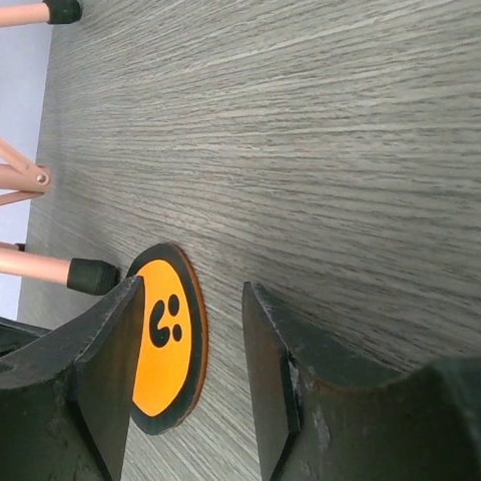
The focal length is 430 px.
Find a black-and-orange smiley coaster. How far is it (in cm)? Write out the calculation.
Position in the image: (173, 343)
Edges: (165, 243), (170, 427)
Apparent size = √((170 − 165)² + (427 − 243)²) = 184 px
Real size ≈ 8.1 cm
Depth = focal length × real size ÷ apparent size = 430 × 8.1 ÷ 184 = 18.9 cm
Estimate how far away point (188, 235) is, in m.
0.190
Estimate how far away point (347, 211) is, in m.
0.124
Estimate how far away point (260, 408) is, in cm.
10.7
